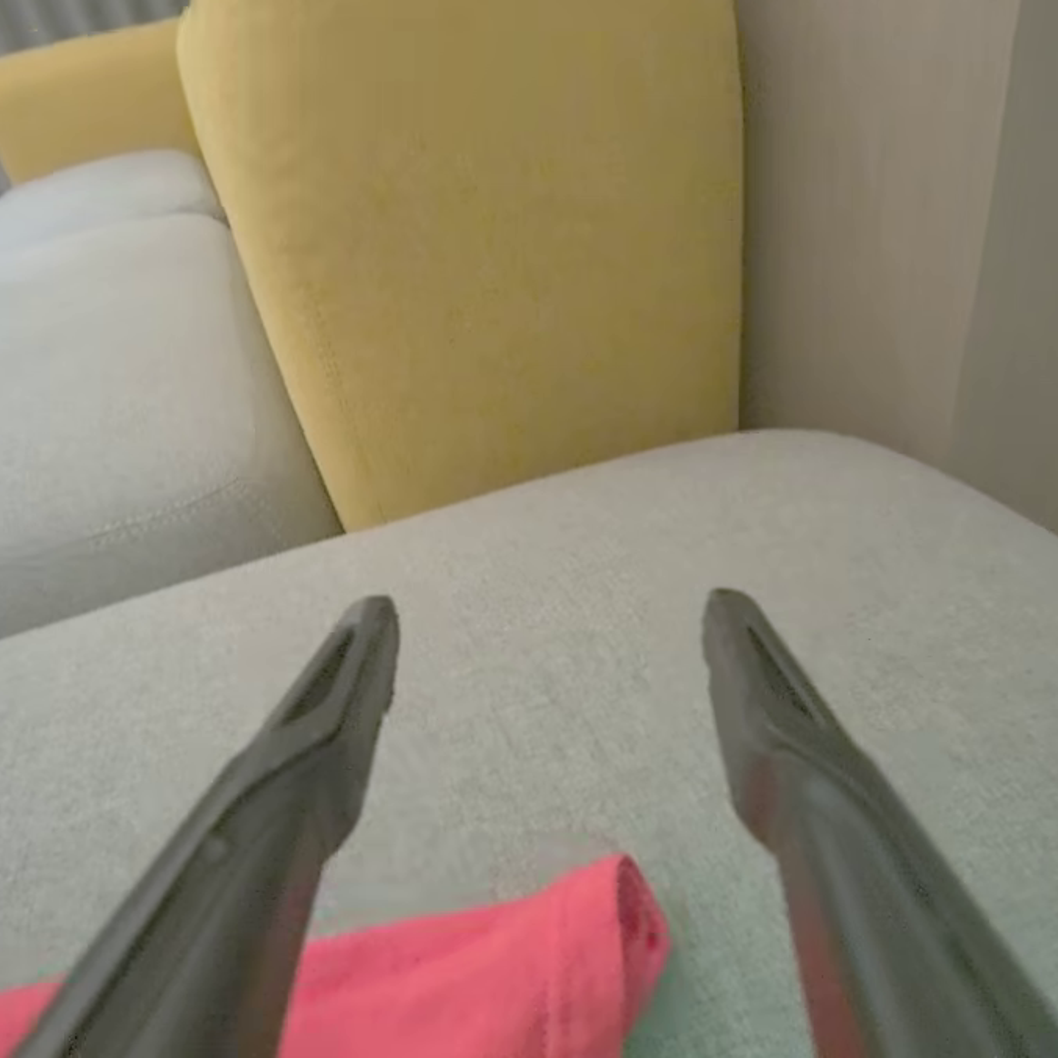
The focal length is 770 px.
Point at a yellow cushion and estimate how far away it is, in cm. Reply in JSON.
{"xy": [465, 85], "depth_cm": 39.1}
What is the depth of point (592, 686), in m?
0.266
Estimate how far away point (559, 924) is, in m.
0.173
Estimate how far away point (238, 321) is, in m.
0.817
